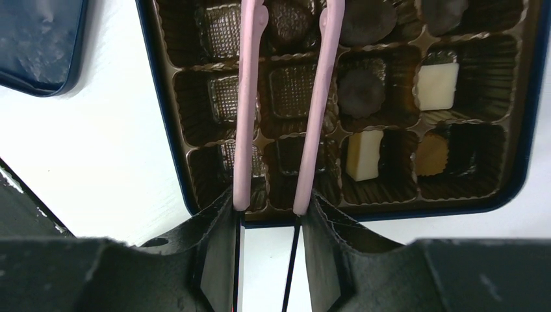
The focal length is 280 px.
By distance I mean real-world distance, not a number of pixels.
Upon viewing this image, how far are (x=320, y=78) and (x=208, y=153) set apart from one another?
9.8 centimetres

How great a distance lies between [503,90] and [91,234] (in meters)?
0.313

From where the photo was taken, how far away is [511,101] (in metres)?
0.139

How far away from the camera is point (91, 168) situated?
0.224 metres

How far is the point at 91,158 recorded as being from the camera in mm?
222

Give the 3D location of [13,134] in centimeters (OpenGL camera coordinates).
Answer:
(-20.6, 1.8, -22.0)

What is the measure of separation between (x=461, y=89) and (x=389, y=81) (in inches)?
1.65

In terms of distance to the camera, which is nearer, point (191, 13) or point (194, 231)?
point (194, 231)

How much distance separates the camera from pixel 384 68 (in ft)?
0.579

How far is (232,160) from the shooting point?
0.205 metres

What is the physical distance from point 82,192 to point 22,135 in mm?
62

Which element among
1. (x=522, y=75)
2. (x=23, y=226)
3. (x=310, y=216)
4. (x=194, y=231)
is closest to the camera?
(x=194, y=231)

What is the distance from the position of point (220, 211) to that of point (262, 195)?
79 mm

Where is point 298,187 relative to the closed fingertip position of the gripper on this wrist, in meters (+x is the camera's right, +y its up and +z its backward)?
(0.012, 0.004, 0.033)

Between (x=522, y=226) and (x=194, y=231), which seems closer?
(x=194, y=231)

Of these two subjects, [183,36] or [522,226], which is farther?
[522,226]

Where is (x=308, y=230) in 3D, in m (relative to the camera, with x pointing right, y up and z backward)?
(0.013, -0.029, -0.110)

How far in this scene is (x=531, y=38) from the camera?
0.425 feet

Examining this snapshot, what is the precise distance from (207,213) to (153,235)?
168 mm

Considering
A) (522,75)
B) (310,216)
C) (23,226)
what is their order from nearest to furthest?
1. (310,216)
2. (522,75)
3. (23,226)

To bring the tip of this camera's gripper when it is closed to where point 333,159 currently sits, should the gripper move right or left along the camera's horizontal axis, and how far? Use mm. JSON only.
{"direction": "right", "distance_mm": 38}

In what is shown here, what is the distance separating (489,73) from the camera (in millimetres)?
147

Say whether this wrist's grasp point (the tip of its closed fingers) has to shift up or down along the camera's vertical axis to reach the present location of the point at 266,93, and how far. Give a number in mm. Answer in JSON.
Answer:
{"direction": "up", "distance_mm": 58}

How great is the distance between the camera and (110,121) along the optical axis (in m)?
0.211

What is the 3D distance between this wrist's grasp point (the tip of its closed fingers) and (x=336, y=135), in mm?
45

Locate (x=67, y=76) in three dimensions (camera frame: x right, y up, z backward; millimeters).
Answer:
(-145, 56, -195)

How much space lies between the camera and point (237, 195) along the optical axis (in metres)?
0.116
